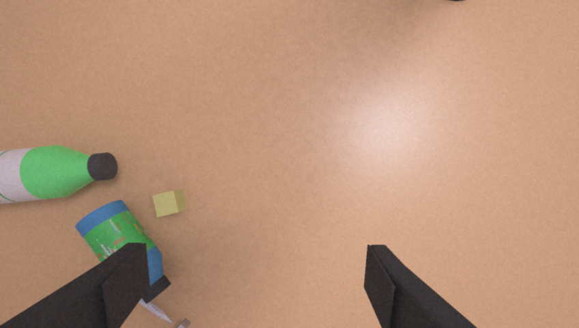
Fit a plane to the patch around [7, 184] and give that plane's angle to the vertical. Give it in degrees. 71°
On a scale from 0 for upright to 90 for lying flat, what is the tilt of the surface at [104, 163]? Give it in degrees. 0°
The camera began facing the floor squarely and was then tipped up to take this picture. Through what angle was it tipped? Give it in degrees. 2°
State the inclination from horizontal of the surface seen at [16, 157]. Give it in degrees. 37°
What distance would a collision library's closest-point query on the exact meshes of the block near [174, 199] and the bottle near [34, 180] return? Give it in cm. 5 cm
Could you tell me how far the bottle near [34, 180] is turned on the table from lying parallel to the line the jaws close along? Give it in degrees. 7°
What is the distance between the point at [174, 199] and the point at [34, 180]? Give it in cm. 13 cm
